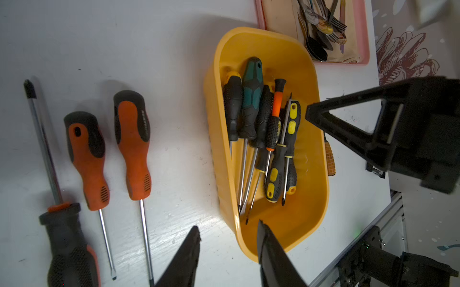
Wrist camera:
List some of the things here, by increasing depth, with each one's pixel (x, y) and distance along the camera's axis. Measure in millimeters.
orange black screwdriver: [74, 263]; 131 mm
orange black screwdriver: [86, 144]; 136 mm
orange black screwdriver: [132, 129]; 148 mm
yellow black screwdriver: [232, 88]; 205 mm
yellow plastic bin: [280, 55]; 223 mm
orange black screwdriver: [273, 130]; 227 mm
metal spoon: [311, 17]; 313 mm
metal spoon: [324, 40]; 325 mm
metal spoon: [323, 25]; 325 mm
metal spoon: [340, 38]; 351 mm
pink tray: [362, 12]; 424 mm

